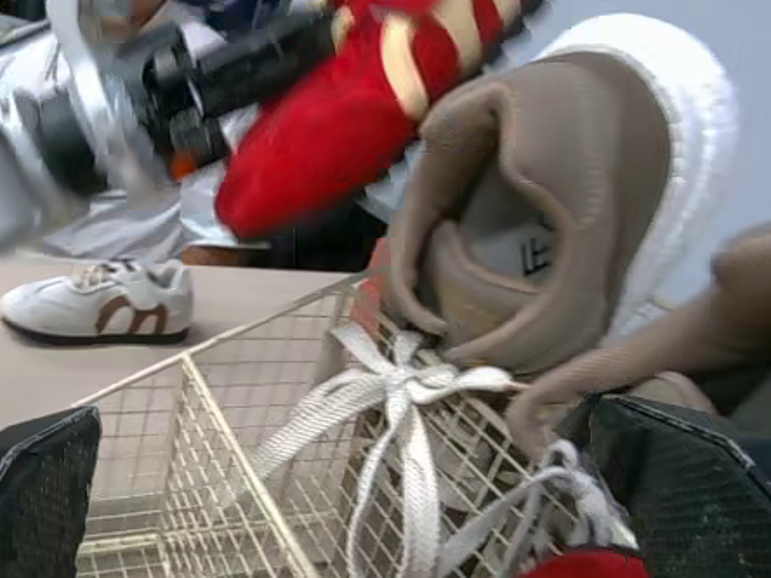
- If the small red shoe located at (429,2) is to end up where the white shoe located at (122,301) is now, must it go right or left in the camera view?
- left
- Would turning the camera left swing it toward or away from the white shirt located at (151,231)?
- toward
- Turn the image a quarter turn anticlockwise: which of the small red shoe located at (429,2) or the white shoe located at (122,301) is then nearer the left-hand edge?
- the small red shoe
- To stop the small red shoe located at (429,2) from being pushed sideways into the white shoe located at (122,301), which side of the small red shoe located at (429,2) should a stopper go on, left or right, as the camera sees it?
- left
